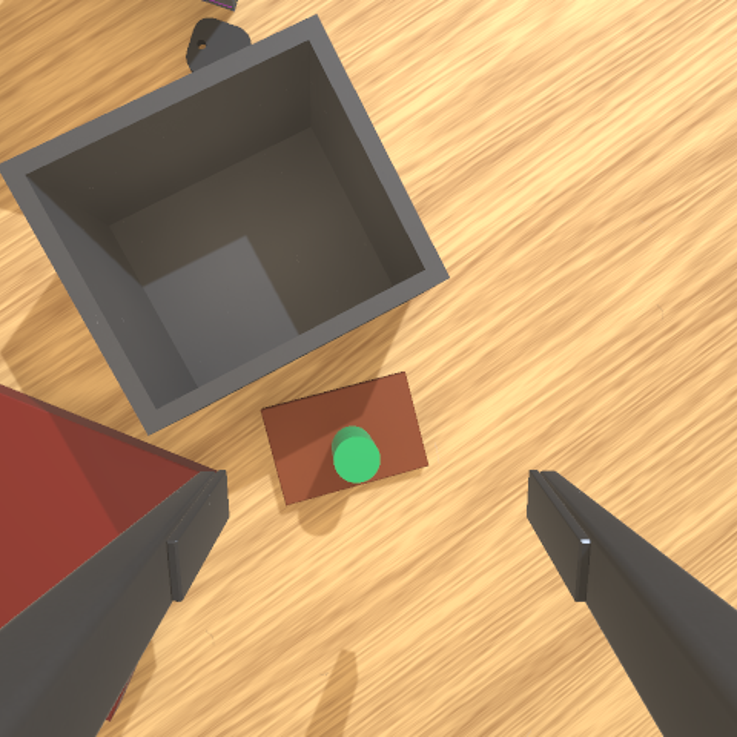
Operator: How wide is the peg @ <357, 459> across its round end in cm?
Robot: 1.8
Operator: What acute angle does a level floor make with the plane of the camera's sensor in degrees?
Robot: 6
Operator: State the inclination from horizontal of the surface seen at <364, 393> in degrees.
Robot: 1
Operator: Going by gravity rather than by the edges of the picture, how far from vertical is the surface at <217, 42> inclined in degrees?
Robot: 90
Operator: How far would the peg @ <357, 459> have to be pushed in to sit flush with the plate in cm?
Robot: 3.0
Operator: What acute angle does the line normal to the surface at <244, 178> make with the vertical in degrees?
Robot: 0
